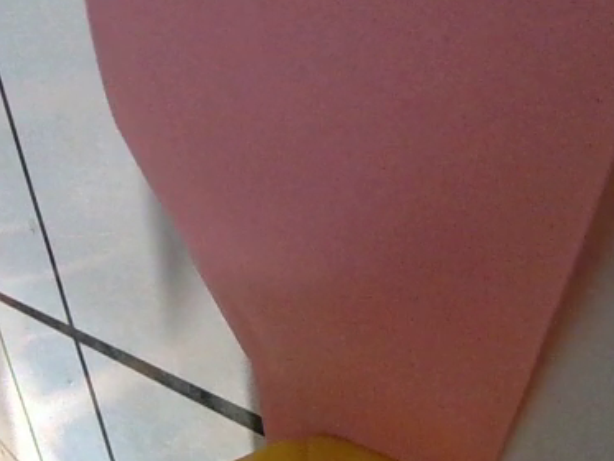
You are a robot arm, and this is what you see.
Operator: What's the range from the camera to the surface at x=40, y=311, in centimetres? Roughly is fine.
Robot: 20
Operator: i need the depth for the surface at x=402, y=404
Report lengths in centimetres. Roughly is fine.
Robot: 8
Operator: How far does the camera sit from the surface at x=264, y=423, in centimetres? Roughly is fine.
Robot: 10
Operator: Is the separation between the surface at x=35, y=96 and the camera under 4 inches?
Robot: no
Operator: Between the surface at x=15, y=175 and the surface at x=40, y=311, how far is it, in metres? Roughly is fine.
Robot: 0.05
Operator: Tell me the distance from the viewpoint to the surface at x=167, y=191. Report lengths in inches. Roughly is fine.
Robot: 4
